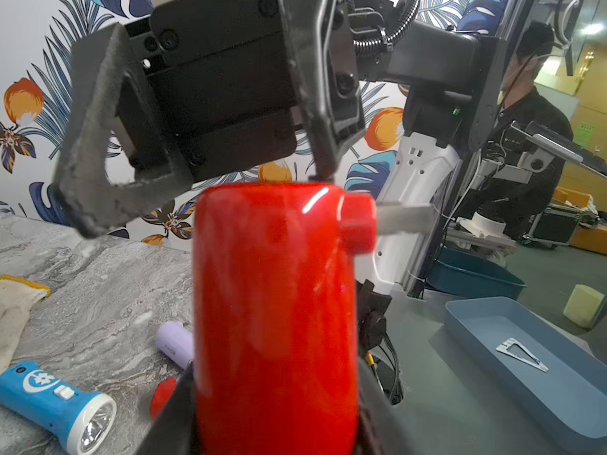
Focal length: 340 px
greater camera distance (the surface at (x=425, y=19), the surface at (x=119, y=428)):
surface at (x=425, y=19)
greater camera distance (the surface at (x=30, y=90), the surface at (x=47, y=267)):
surface at (x=30, y=90)
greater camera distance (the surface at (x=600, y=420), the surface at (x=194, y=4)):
surface at (x=600, y=420)
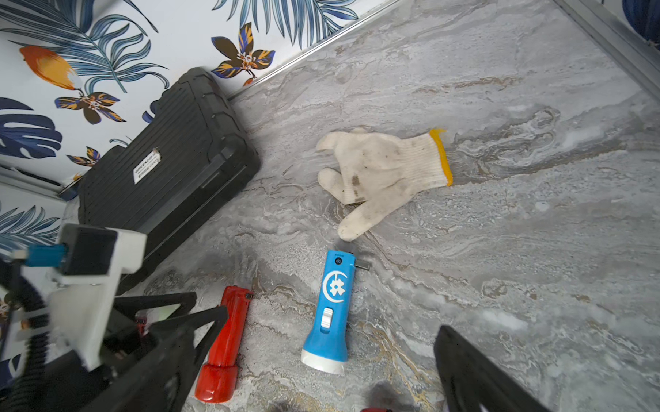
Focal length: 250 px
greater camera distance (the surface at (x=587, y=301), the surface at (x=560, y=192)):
surface at (x=560, y=192)
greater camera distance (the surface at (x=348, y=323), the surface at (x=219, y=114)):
surface at (x=219, y=114)
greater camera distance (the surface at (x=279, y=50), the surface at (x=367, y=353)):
surface at (x=279, y=50)
